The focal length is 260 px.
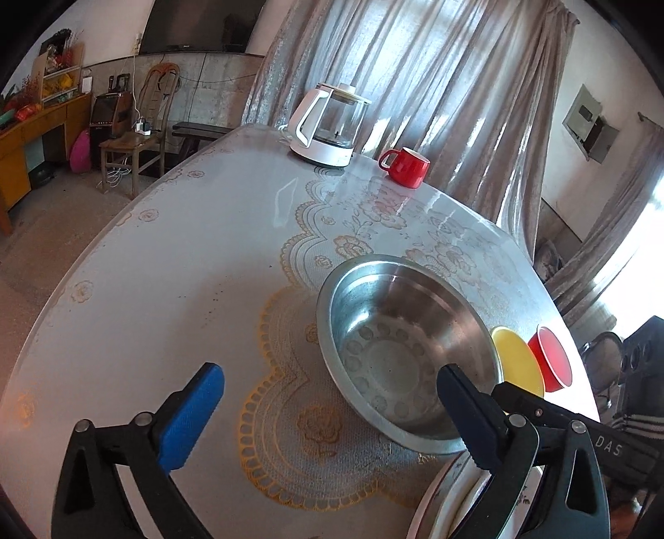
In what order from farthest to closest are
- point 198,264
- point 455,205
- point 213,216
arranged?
1. point 455,205
2. point 213,216
3. point 198,264

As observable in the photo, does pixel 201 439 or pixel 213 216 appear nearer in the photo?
pixel 201 439

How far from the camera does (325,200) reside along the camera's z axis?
371mm

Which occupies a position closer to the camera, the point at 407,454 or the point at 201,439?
the point at 201,439

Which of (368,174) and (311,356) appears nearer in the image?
(311,356)

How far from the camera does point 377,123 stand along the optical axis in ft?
4.451

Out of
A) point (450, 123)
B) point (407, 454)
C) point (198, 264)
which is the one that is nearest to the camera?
point (407, 454)

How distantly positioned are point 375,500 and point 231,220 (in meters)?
0.297

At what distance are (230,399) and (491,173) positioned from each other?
1857 mm

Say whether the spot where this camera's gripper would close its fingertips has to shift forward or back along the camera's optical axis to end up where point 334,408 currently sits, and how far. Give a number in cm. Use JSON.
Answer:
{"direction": "forward", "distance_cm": 3.8}

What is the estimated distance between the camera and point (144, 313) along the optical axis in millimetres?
158

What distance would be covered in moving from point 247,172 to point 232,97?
158.0 centimetres

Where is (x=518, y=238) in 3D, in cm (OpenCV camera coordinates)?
(143.5, -39.4, 152.6)

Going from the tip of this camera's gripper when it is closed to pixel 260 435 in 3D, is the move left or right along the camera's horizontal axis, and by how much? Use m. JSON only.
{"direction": "left", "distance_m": 0.043}

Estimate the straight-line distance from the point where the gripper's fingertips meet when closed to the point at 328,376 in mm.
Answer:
62

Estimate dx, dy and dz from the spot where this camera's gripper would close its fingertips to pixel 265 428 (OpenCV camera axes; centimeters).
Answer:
(-4.1, 5.4, 1.2)

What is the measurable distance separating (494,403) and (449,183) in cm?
177.0

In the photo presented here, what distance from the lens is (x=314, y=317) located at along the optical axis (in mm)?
218

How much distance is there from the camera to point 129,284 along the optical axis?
16.6cm

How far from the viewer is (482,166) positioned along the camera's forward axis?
4.360 ft

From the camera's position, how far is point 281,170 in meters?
0.393

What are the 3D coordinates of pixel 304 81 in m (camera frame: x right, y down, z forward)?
(-0.160, -1.335, 1.225)

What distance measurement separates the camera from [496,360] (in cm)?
18.6

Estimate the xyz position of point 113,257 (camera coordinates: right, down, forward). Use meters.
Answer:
(-0.204, -0.031, 0.174)

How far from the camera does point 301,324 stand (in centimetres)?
20.9

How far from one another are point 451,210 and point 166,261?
0.648m

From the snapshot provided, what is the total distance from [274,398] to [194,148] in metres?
1.840
